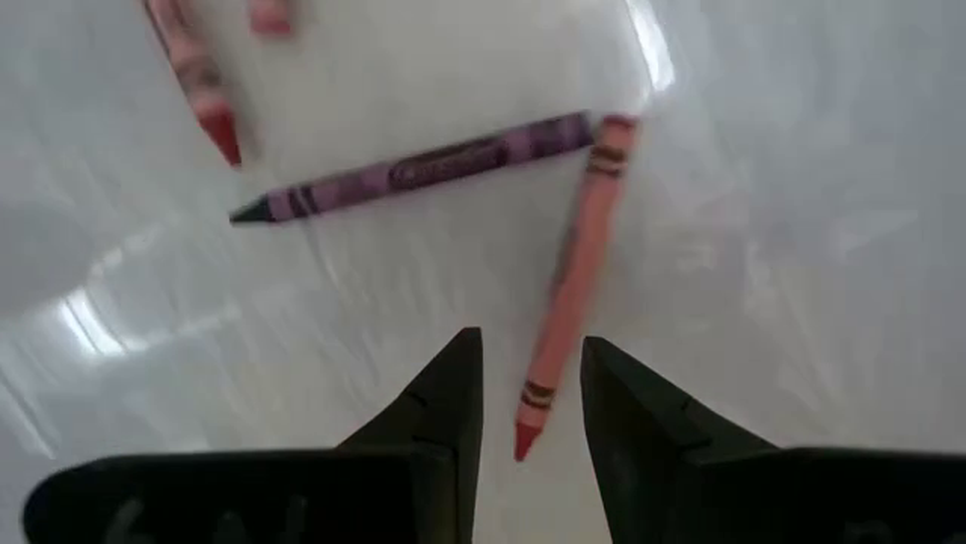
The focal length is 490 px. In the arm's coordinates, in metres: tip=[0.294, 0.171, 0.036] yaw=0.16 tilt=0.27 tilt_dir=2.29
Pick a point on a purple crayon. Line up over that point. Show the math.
Purple crayon: at (545, 138)
Where the gripper would land: (539, 338)
Offset right in the image ~ 0.001 m
Offset up in the image ~ 0.049 m
Image right, in the arm's axes = (cos(yaw), sin(yaw)) = (cos(0.16), sin(0.16)) = (0.987, 0.159)
Image up, in the arm's axes = (-sin(yaw), cos(yaw)) = (-0.159, 0.987)
Move = offset right * image right + offset up * image up = 0.001 * (0.987, 0.159) + 0.049 * (-0.159, 0.987) = (-0.007, 0.049) m
Goal = tip + move = (0.294, 0.171) + (-0.007, 0.049) = (0.287, 0.220) m
Distance to move = sqrt((-0.007)**2 + 0.049**2) = 0.049 m
Lined up before moving (within 0.02 m)? 0.049 >= 0.02, so no
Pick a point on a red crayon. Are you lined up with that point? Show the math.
Red crayon: at (584, 244)
Where the gripper would land: (539, 338)
Offset right in the image ~ 0.011 m
Offset up in the image ~ 0.025 m
Image right, in the arm's axes = (cos(yaw), sin(yaw)) = (cos(0.16), sin(0.16)) = (0.987, 0.159)
Image up, in the arm's axes = (-sin(yaw), cos(yaw)) = (-0.159, 0.987)
Move = offset right * image right + offset up * image up = 0.011 * (0.987, 0.159) + 0.025 * (-0.159, 0.987) = (0.007, 0.026) m
Goal = tip + move = (0.294, 0.171) + (0.007, 0.026) = (0.301, 0.197) m
Distance to move = sqrt(0.007**2 + 0.026**2) = 0.027 m
Lined up (within 0.02 m)? 0.027 >= 0.02, so no
